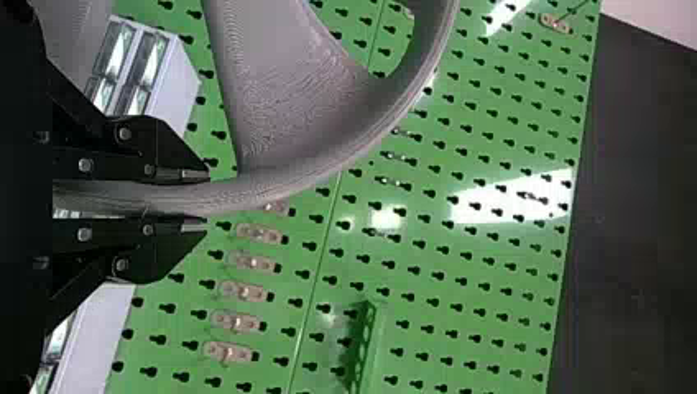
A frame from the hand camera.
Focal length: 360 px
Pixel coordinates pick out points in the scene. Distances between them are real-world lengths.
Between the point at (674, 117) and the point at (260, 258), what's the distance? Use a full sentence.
The actual distance between the point at (674, 117) and the point at (260, 258) is close to 42.3 inches.
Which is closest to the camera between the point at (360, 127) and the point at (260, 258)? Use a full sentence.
Of the two, the point at (360, 127) and the point at (260, 258), the one nearest the camera is the point at (360, 127).
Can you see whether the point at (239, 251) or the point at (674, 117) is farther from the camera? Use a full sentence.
Of the point at (239, 251) and the point at (674, 117), the one with the larger depth is the point at (674, 117).
